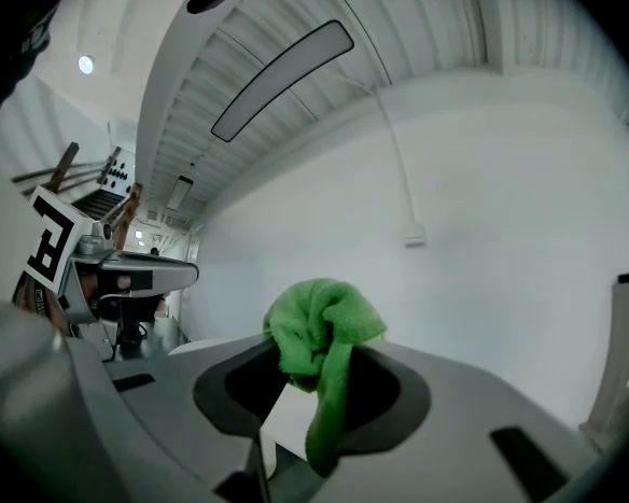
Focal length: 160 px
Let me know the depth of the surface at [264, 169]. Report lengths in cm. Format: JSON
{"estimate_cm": 149.6}
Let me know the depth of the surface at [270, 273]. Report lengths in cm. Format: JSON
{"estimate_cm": 105.2}
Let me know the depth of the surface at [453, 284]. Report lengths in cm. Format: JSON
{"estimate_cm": 46.3}
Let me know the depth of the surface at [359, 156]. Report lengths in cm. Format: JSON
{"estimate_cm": 83.2}
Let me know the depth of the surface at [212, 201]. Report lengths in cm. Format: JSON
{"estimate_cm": 244.6}
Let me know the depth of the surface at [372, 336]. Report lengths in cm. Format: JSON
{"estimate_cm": 8.7}
